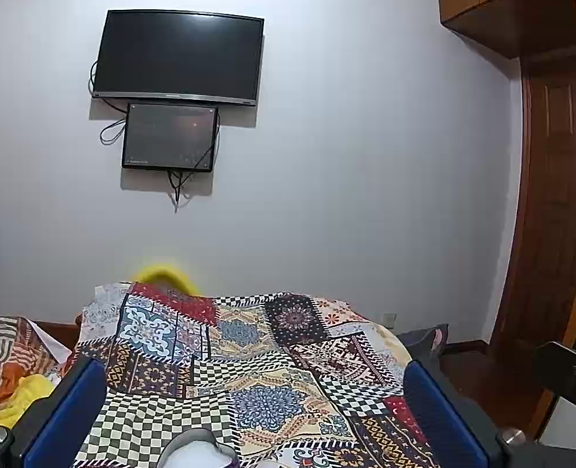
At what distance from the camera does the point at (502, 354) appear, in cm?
about 191.2 cm
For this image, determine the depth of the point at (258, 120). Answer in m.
about 1.566 m
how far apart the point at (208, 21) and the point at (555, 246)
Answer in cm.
about 215.0 cm
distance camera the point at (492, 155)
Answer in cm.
about 195.1 cm
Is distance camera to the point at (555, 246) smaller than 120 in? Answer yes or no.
yes
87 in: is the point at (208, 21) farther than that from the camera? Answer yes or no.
no
